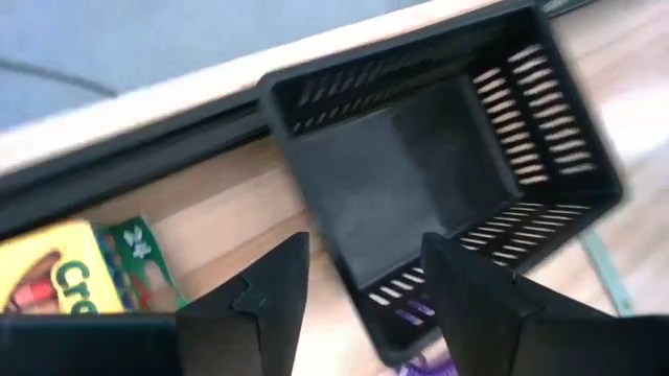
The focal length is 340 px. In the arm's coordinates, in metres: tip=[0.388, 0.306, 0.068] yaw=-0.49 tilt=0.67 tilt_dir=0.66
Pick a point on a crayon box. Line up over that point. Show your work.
Crayon box: at (72, 274)
Going straight down, the gripper lands at: (321, 260)
Gap right in the picture ≈ -0.092 m
Gap up in the picture ≈ -0.007 m
Picture right, in the arm's axes = (cos(yaw), sin(yaw)) = (cos(-0.49), sin(-0.49)) = (0.882, -0.471)
Picture up, in the arm's axes = (-sin(yaw), cos(yaw)) = (0.471, 0.882)
Move = gap right × picture right + gap up × picture up = -0.092 × (0.882, -0.471) + (-0.007) × (0.471, 0.882) = (-0.084, 0.037) m
New position = tip + move = (0.388, 0.306) + (-0.084, 0.037) = (0.304, 0.343) m
Length of the move = √((-0.084)² + 0.037²) = 0.092 m
Lined up to begin with (within 0.02 m)? 0.092 ≥ 0.02, so no
